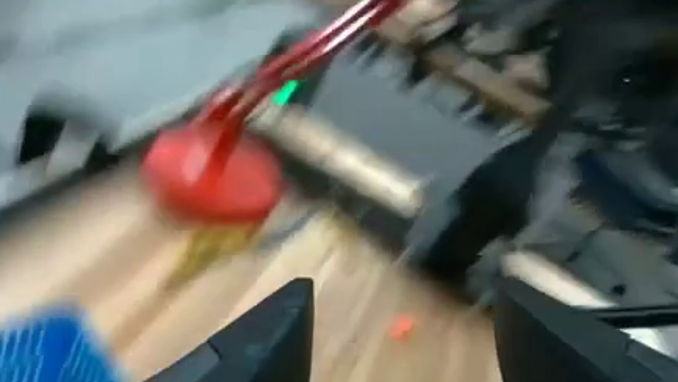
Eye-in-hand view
Between the surface at column 401, row 334 and the surface at column 598, row 232, the one that comes first in depth is the surface at column 401, row 334.
The surface at column 28, row 357 has a depth from the camera of 0.3m.
The surface at column 193, row 342 appears at a camera distance of 0.4m.
Looking through the camera, the surface at column 605, row 254 is about 2.5m away.
